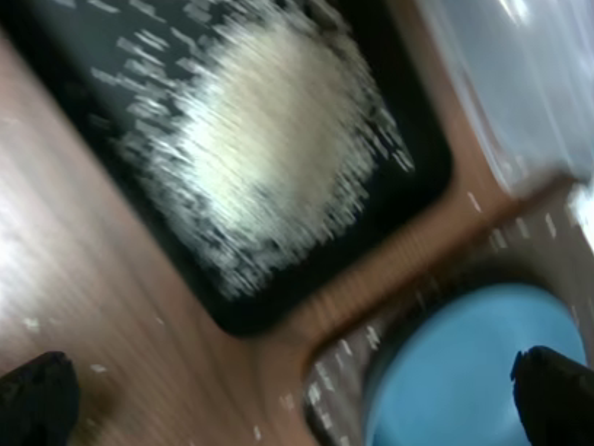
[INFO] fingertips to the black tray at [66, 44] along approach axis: 8 in
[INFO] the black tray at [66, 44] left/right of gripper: left
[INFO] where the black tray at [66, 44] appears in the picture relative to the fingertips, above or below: above
